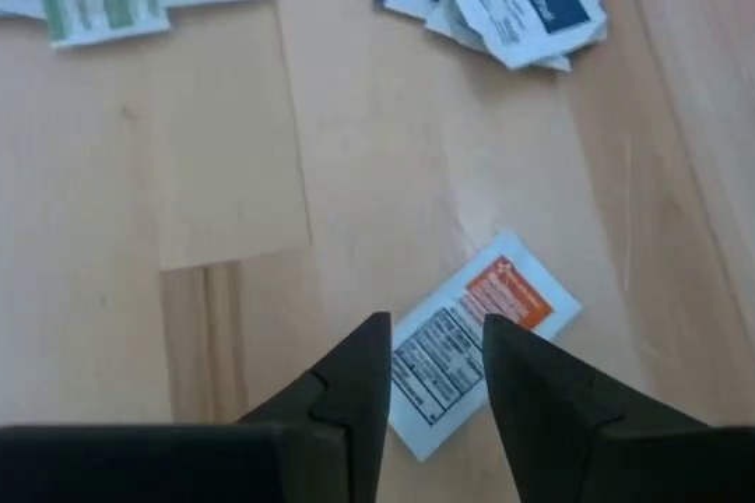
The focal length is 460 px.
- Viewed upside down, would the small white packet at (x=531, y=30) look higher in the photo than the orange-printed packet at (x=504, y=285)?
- no
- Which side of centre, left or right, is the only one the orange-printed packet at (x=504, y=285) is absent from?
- left
